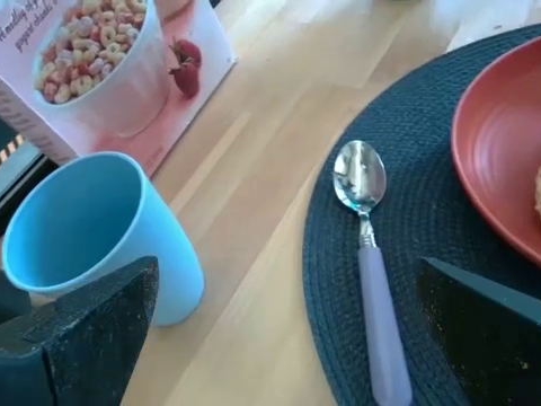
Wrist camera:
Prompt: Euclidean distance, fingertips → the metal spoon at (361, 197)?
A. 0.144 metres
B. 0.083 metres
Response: A.

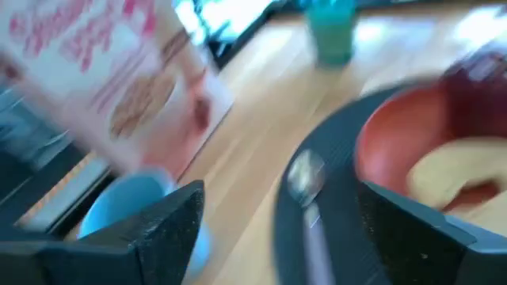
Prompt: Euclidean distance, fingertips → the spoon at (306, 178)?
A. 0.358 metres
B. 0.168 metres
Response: B.

